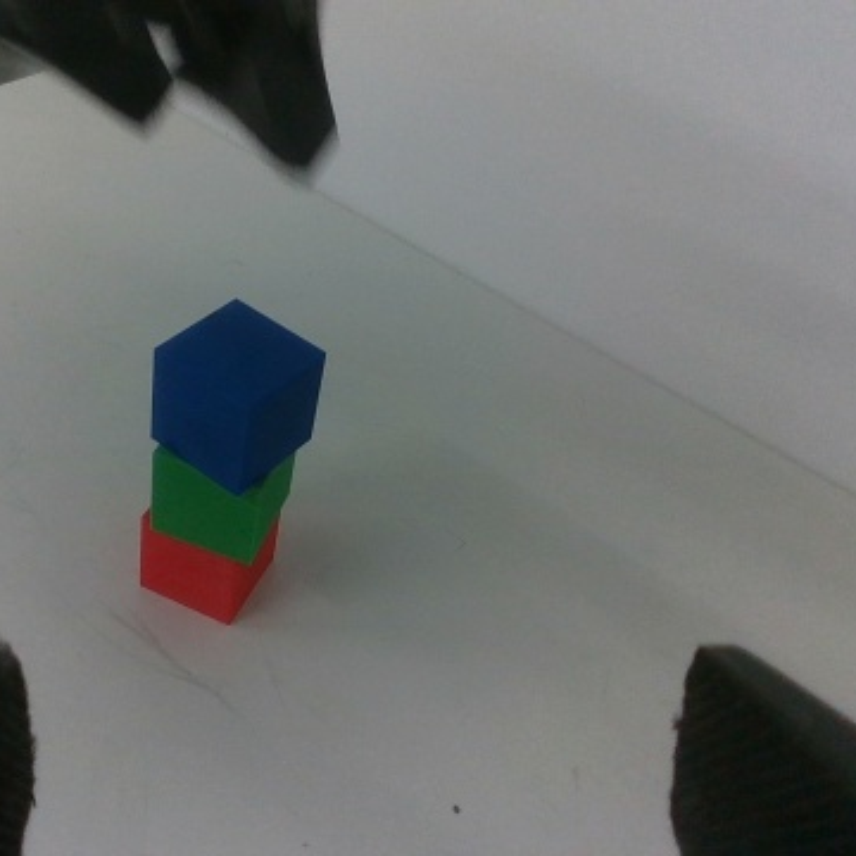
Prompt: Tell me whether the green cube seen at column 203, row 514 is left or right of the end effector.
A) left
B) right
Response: A) left

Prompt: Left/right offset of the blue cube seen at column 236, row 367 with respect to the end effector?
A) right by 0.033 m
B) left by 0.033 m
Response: B) left by 0.033 m

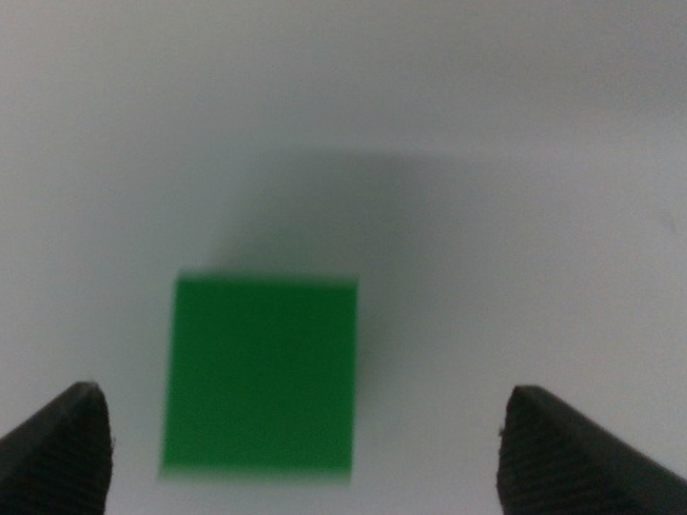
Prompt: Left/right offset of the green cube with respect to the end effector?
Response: left by 0.008 m

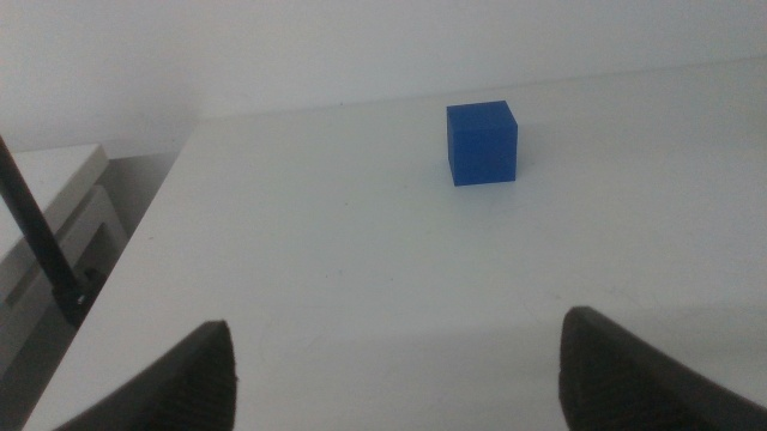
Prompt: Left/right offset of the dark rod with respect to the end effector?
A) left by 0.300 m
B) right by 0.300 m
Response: A) left by 0.300 m

